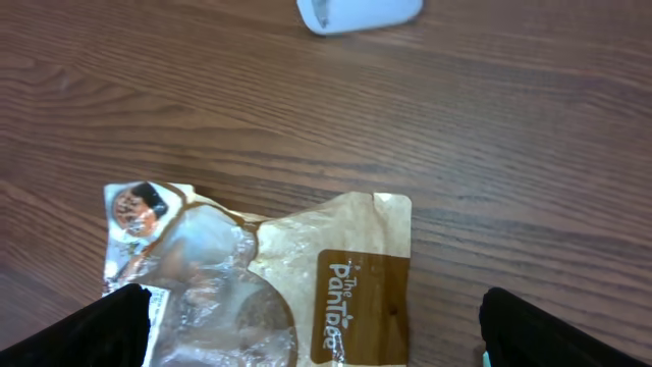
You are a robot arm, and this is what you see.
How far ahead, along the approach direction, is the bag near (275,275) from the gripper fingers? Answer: 9.8 cm
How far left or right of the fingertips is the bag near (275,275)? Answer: Left: 3.2 cm
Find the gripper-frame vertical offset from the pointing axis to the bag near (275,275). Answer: Down: 7.3 cm
